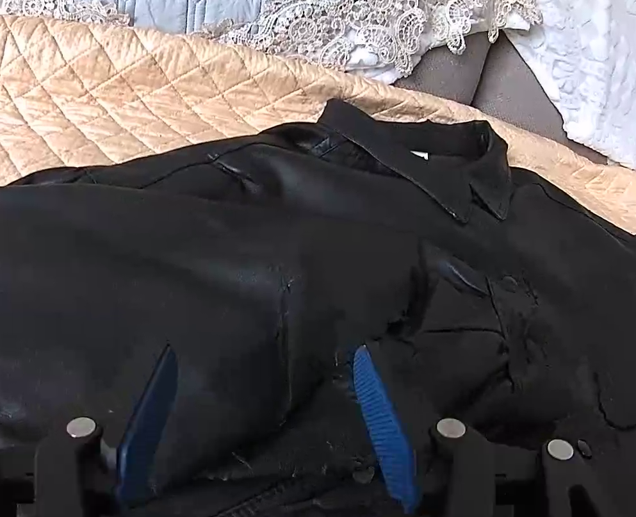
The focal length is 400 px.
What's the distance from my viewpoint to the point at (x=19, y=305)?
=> 13.2cm
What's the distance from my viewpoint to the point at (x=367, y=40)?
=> 30.5cm
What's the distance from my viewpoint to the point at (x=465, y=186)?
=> 30.1cm
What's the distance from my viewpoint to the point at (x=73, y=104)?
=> 25.0cm
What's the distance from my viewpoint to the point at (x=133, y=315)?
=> 15.9cm
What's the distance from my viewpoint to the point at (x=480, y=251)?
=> 26.8cm
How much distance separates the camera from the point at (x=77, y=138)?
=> 23.5cm
